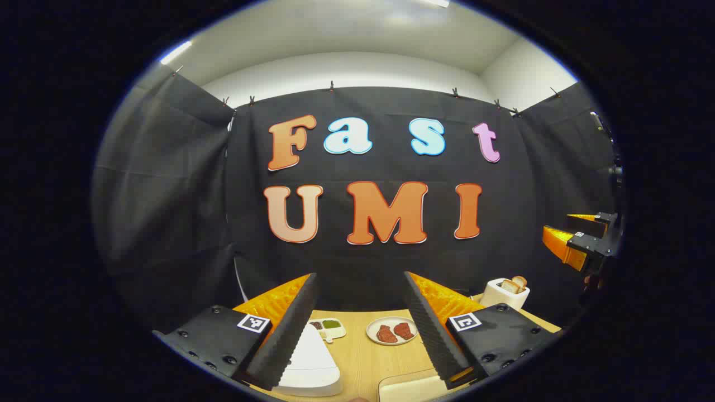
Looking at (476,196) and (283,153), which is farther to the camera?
(283,153)

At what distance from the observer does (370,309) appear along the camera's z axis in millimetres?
706

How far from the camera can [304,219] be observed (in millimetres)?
784

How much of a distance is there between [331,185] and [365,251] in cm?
35.9

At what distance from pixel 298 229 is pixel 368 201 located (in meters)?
0.35

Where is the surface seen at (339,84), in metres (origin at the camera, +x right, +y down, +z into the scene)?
(-0.119, -0.866, 0.907)

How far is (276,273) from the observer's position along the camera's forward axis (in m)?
0.80

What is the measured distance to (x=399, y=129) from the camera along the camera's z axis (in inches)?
30.33

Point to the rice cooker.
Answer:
[310,363]

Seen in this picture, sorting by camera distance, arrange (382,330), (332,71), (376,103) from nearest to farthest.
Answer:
(382,330) < (376,103) < (332,71)

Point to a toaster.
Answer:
(504, 295)

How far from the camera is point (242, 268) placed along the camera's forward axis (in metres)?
0.81

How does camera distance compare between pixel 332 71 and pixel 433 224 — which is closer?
pixel 433 224

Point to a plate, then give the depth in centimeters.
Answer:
(391, 330), 50.5 centimeters

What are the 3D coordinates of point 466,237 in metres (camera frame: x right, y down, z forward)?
(0.478, 0.171, 0.678)

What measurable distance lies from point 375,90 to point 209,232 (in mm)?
1236

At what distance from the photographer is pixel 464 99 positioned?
2.497 feet

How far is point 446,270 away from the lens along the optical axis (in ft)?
2.20

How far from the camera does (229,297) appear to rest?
671 millimetres

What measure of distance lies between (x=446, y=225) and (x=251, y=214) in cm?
96.9

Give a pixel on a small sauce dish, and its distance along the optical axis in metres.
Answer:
(328,326), 0.553 metres

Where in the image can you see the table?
(363,363)
